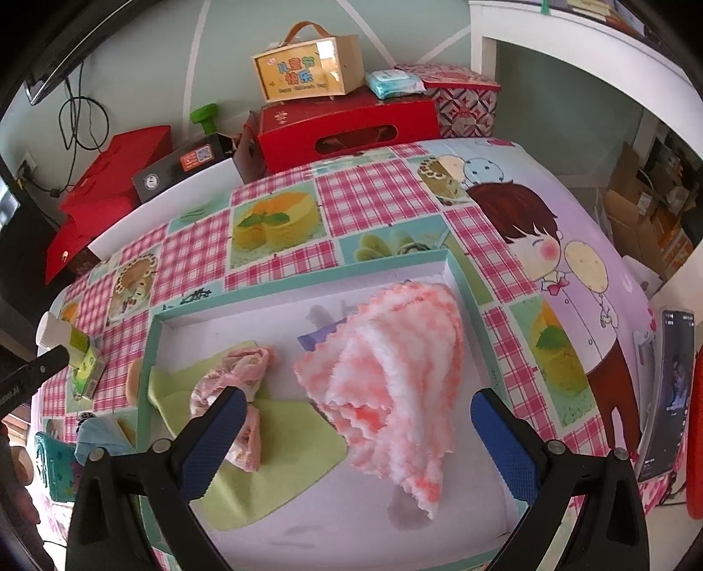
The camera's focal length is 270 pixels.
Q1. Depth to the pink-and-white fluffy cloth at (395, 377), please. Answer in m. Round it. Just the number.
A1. 0.13

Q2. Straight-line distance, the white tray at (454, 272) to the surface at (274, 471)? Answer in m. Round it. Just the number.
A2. 0.20

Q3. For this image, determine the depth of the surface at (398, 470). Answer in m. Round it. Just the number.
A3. 0.11

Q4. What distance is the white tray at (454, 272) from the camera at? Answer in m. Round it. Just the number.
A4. 0.20

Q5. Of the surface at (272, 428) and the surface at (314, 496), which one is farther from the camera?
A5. surface at (272, 428)

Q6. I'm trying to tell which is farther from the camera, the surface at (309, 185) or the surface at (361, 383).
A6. surface at (309, 185)

